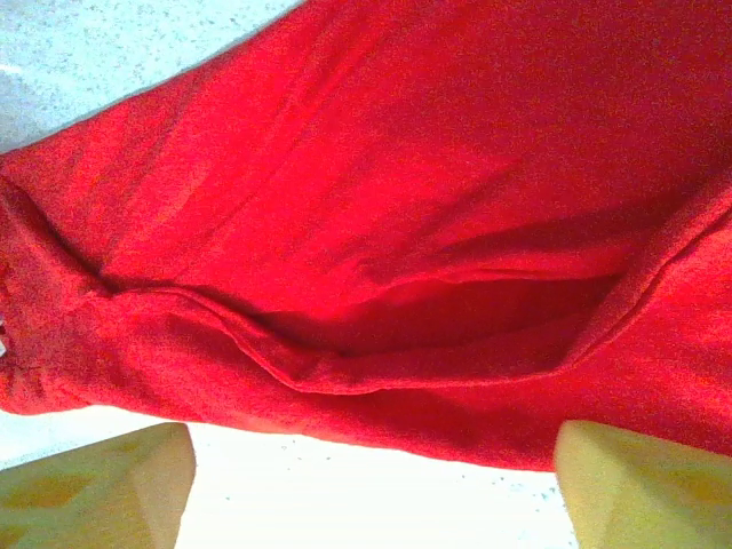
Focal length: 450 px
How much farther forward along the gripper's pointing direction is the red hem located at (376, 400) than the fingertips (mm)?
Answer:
87 millimetres
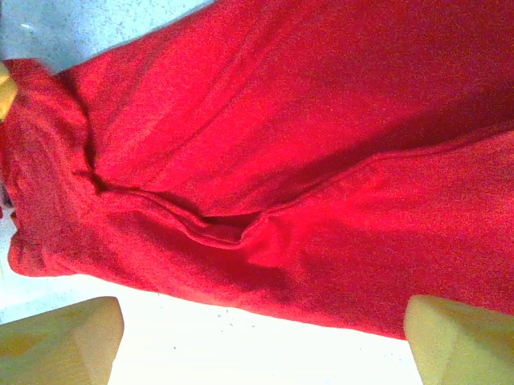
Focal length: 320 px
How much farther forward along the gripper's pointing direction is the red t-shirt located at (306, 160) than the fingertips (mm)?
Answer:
98 millimetres
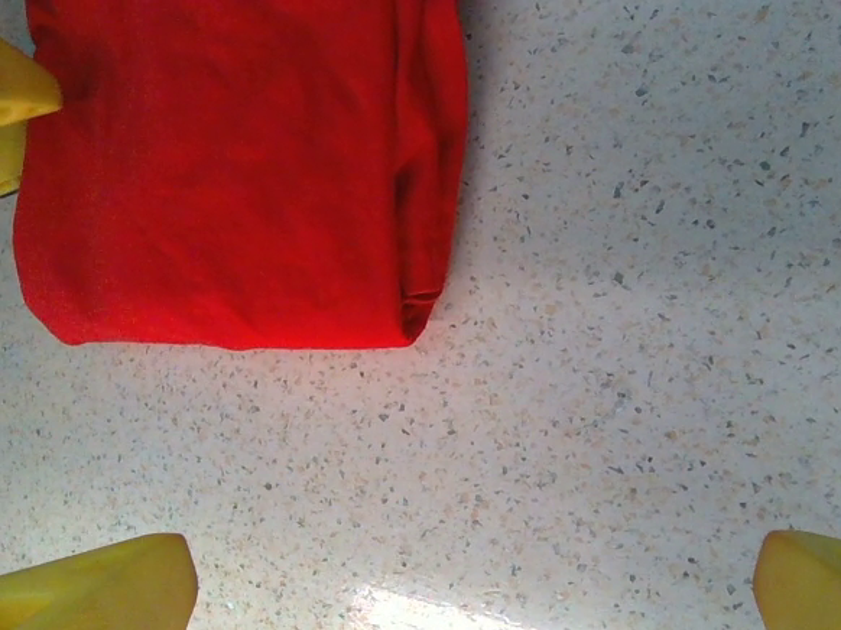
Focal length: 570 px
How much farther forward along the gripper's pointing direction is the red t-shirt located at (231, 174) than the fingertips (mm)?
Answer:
166 millimetres
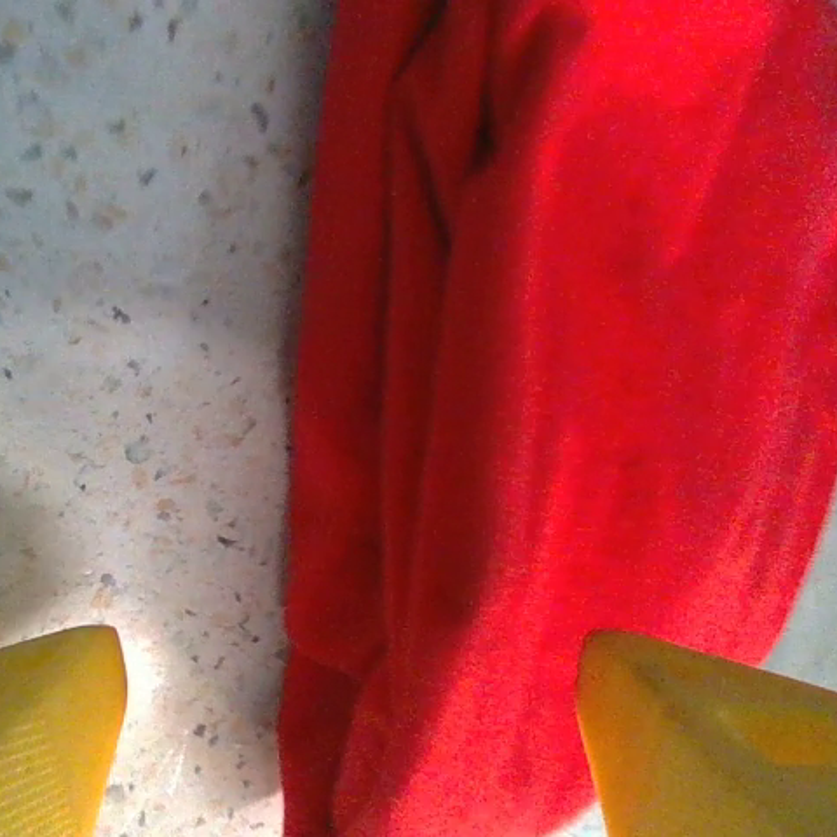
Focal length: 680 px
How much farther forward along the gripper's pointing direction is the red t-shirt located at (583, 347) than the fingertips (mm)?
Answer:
43 millimetres
